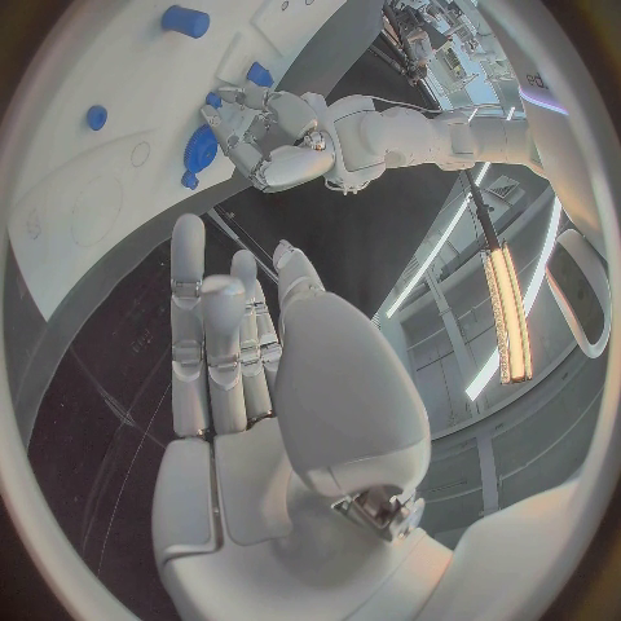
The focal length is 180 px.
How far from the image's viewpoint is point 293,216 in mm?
1012

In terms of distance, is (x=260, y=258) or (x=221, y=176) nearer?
(x=221, y=176)

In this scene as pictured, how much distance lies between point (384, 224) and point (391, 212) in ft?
0.247

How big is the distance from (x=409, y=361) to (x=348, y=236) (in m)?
2.322

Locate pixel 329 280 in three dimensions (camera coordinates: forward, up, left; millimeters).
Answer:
(1194, 166, -167)

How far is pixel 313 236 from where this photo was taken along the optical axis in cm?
106.5

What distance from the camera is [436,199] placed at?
916 mm

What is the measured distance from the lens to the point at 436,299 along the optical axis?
2.102 m

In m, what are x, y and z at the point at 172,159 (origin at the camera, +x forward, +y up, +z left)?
(0.152, 0.152, 0.167)

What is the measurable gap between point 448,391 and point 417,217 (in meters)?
1.957

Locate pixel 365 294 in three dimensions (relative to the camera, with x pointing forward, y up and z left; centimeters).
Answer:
(123.7, 9.3, -44.2)

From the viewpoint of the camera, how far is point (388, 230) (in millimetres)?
1028

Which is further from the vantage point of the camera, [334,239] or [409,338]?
[409,338]

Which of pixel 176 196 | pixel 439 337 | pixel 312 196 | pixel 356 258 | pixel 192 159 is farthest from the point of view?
pixel 439 337

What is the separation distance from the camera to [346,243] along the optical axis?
42.54 inches

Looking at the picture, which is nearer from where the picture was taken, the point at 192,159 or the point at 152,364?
the point at 192,159

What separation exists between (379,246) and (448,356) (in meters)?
2.001

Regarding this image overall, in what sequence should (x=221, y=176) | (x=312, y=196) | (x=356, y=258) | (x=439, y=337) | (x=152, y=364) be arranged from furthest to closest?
(x=439, y=337) → (x=356, y=258) → (x=312, y=196) → (x=152, y=364) → (x=221, y=176)

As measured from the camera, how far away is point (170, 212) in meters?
0.215

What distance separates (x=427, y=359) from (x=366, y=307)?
6.066ft

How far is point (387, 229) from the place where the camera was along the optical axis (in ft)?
3.366

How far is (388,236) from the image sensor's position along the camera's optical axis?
1.044m

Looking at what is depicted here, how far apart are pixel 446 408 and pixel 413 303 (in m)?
1.482
